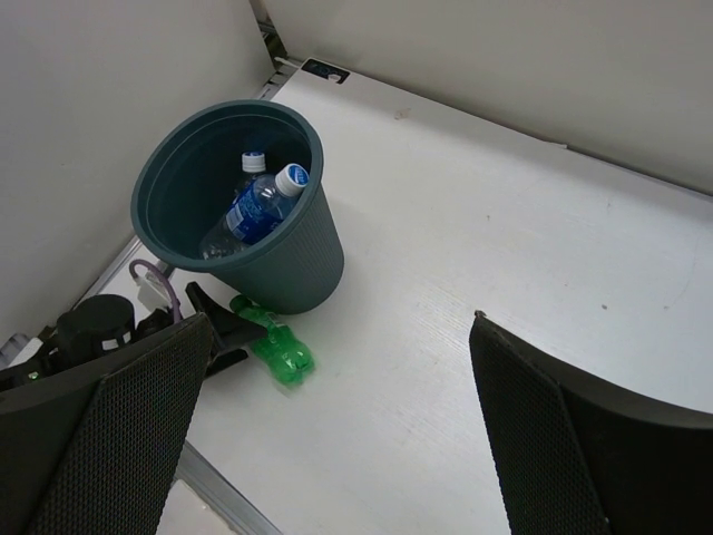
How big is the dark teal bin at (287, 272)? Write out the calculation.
Real size: about 25.1 cm
Opposite edges: (154, 152), (337, 234)
Size in pixels = sqrt((337 - 154)^2 + (234 - 152)^2) = 201 px
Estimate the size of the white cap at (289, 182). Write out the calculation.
Real size: about 3.6 cm
Opposite edges: (280, 192), (304, 168)
Size in pixels = sqrt((304 - 280)^2 + (192 - 168)^2) = 34 px
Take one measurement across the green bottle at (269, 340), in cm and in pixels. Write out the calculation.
Real size: about 16.2 cm
Opposite edges: (232, 300), (304, 377)
Size in pixels = sqrt((304 - 232)^2 + (377 - 300)^2) = 105 px
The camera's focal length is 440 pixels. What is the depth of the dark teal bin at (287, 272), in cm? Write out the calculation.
Depth = focal length * real size / size in pixels = 440 * 25.1 / 201 = 54.9 cm
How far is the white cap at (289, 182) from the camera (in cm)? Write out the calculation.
Depth = focal length * real size / size in pixels = 440 * 3.6 / 34 = 46.6 cm
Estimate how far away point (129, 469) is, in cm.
9.8
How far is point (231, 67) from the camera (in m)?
0.886
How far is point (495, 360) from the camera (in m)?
0.122
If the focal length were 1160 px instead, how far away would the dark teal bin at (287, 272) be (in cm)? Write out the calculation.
Depth = focal length * real size / size in pixels = 1160 * 25.1 / 201 = 144.9 cm
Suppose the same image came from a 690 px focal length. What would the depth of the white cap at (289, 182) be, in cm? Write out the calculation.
Depth = focal length * real size / size in pixels = 690 * 3.6 / 34 = 73.1 cm
